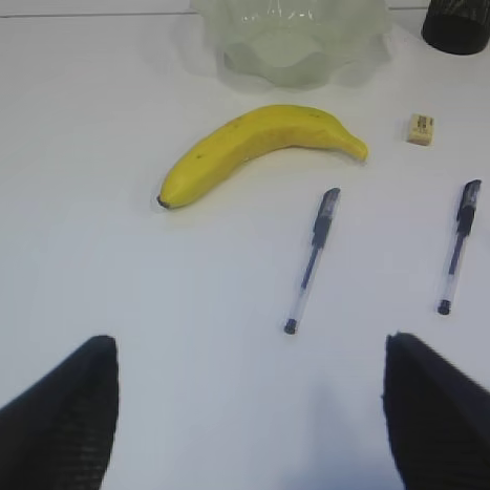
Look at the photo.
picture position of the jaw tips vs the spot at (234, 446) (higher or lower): higher
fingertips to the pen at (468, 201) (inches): 15.6
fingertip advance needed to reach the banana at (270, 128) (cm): 37.6
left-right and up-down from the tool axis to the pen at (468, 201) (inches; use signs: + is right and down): (7.7, 2.6)
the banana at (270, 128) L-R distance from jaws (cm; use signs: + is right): 2.1
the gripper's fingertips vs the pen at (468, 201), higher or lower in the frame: lower
